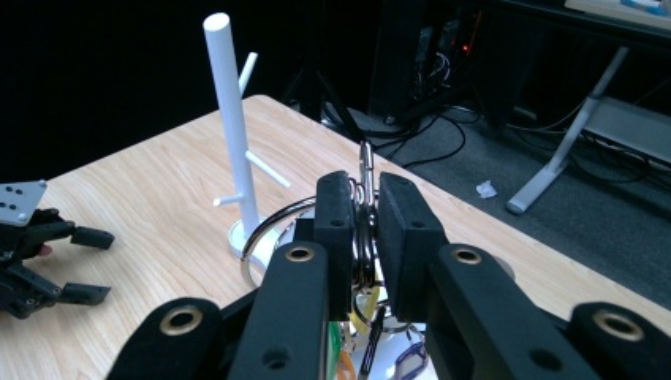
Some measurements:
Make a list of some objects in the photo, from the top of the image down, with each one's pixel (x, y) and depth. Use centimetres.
black cable: [632, 162]; 166.4 cm
black cable: [655, 179]; 157.6 cm
crumpled white paper: [486, 190]; 149.4 cm

